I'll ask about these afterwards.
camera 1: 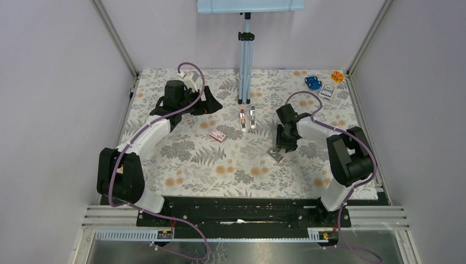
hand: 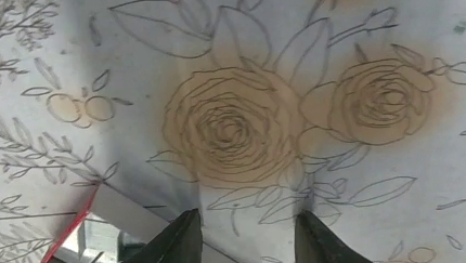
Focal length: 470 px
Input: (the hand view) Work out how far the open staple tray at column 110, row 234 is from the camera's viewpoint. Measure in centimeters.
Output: Around 15.6 centimeters.
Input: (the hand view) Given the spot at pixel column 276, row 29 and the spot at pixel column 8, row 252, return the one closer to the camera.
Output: The spot at pixel column 276, row 29, I think.
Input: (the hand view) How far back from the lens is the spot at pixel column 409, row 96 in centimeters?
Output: I'd estimate 12.2 centimeters.
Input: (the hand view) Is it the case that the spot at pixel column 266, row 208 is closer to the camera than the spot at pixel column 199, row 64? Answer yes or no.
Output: no
